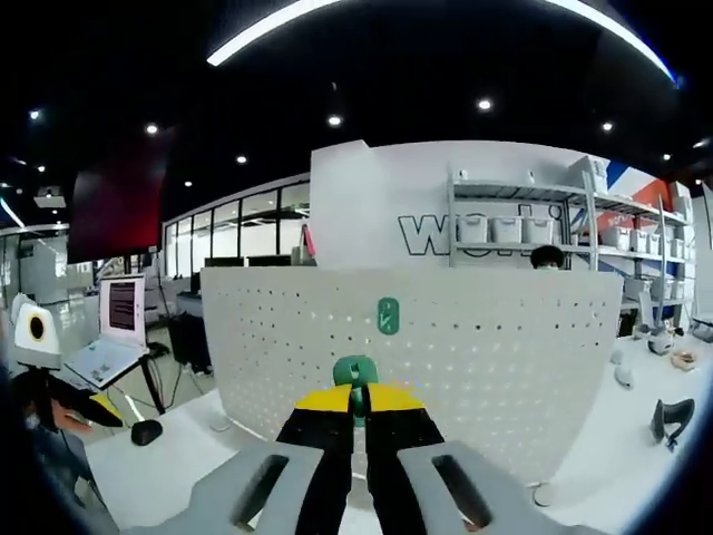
> Can you tell me which is farther away, the green hook assembly at (355, 373) or the surface at (351, 229)?
The surface at (351, 229)
> How far away does the surface at (357, 231) sit from the point where this was shot (feet)?
8.9 ft
> camera-to-surface at (410, 194) minus camera-to-surface at (470, 223) (feet)?
2.1 ft
> ok so the surface at (468, 426) and the surface at (521, 171), which one is further away from the camera in this shot
The surface at (521, 171)
> So how far away from us is the surface at (491, 151) in this picture (feet)?
7.1 ft
